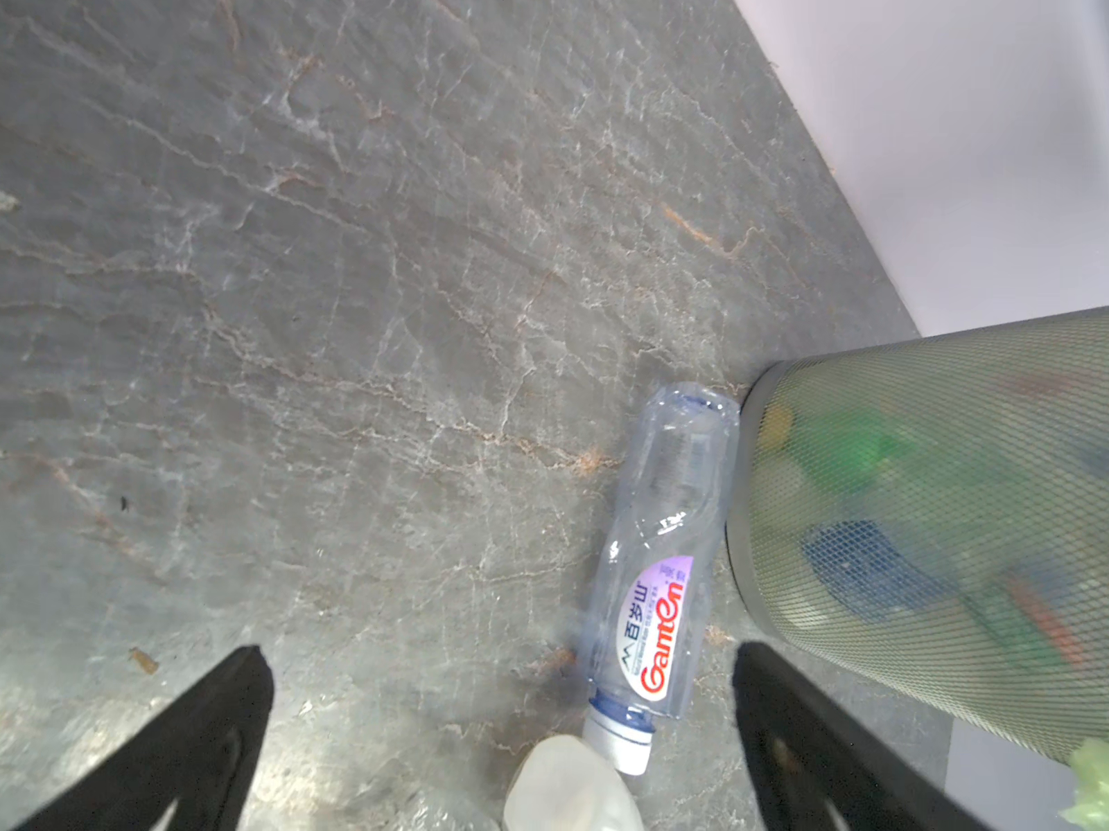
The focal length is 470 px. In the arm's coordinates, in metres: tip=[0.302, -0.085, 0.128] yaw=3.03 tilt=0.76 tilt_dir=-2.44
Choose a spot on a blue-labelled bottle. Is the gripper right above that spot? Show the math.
Blue-labelled bottle: pixel (647, 615)
Spot straight below the gripper: (330, 560)
Error right in the image ≈ 0.134 m
Error up in the image ≈ -0.032 m
Image right, in the arm's axes = (cos(yaw), sin(yaw)) = (cos(3.03), sin(3.03)) = (-0.994, 0.111)
Image up, in the arm's axes = (-sin(yaw), cos(yaw)) = (-0.111, -0.994)
Move = error right · image right + error up · image up = 0.134 · (-0.994, 0.111) + (-0.032) · (-0.111, -0.994) = (-0.130, 0.047) m
Goal = tip + move = (0.302, -0.085) + (-0.130, 0.047) = (0.172, -0.038) m
Length of the move = √((-0.130)² + 0.047²) = 0.138 m
Lined up (within 0.02 m)? 0.138 ≥ 0.02, so no
